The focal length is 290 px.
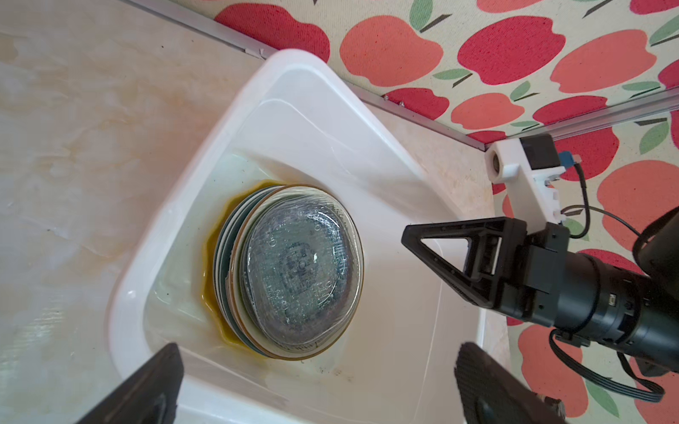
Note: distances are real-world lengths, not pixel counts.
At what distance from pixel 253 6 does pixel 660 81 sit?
0.766 m

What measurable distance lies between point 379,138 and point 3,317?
1.119ft

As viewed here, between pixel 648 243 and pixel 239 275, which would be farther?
pixel 239 275

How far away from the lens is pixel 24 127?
230 millimetres

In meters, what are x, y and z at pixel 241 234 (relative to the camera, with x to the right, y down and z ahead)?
(-0.099, 0.020, 0.282)

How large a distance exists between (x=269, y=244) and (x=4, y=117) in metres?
0.254

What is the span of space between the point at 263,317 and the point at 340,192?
166 millimetres

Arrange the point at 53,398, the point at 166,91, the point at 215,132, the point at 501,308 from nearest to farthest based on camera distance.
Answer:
the point at 215,132 → the point at 501,308 → the point at 53,398 → the point at 166,91

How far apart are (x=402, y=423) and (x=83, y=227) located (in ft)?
1.210

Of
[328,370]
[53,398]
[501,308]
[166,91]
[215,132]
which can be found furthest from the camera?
[328,370]

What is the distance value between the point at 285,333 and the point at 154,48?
331mm

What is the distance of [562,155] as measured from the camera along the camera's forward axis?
0.213 m

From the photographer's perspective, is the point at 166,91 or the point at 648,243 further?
the point at 166,91

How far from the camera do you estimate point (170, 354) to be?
88 mm

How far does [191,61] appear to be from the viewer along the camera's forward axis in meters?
0.328

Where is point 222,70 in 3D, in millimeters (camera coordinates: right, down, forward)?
(-153, -173, 351)

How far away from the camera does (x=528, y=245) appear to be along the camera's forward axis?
0.612ft

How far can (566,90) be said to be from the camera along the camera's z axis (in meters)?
0.609

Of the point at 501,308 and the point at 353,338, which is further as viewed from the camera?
the point at 353,338

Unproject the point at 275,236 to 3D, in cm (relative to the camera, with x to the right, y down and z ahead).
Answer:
(-7.3, 2.5, 31.7)

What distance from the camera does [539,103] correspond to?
0.650 metres

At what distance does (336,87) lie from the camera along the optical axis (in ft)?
0.755

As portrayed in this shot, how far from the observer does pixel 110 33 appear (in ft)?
0.906
